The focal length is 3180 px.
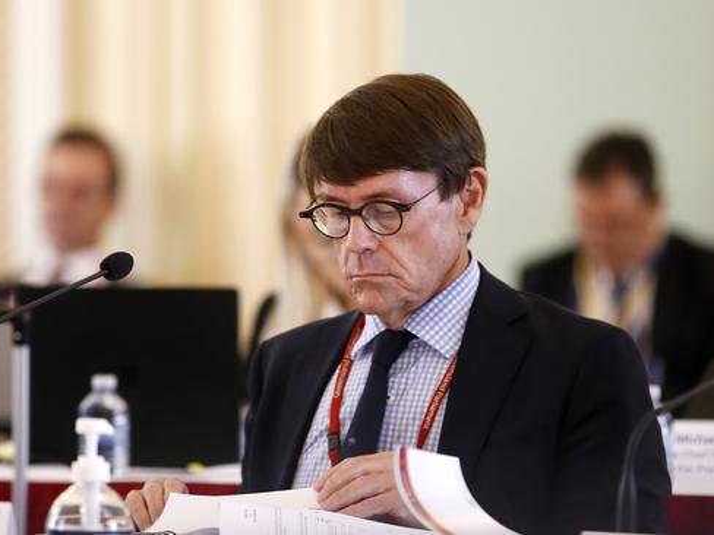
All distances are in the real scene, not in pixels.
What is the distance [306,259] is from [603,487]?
557 cm

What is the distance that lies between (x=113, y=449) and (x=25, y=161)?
5.63 m

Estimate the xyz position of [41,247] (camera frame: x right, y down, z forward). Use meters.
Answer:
(-1.32, -0.08, 13.34)

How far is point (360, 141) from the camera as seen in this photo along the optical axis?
15.8 ft

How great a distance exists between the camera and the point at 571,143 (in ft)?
38.9

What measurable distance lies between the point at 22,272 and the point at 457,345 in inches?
322

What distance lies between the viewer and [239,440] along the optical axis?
794 centimetres

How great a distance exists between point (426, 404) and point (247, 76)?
25.9 ft

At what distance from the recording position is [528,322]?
16.5ft

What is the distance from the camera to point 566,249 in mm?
11937

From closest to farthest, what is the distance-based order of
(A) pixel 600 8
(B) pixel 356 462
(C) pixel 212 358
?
(B) pixel 356 462, (C) pixel 212 358, (A) pixel 600 8

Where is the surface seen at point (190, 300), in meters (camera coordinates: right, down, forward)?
(-0.41, 0.08, 7.79)

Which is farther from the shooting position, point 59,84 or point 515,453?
point 59,84

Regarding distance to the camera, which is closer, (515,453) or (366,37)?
(515,453)

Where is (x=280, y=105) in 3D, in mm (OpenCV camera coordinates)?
(-307, -647, 12750)

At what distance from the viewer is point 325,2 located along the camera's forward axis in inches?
496

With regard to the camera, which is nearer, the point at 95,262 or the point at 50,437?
the point at 50,437

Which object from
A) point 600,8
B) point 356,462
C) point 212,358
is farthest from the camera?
point 600,8

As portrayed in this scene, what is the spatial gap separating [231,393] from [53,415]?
0.49 meters

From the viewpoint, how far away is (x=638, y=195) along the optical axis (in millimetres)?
11632

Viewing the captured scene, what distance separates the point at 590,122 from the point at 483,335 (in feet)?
22.7

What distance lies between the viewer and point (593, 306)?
11.9m

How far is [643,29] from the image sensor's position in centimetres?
1173
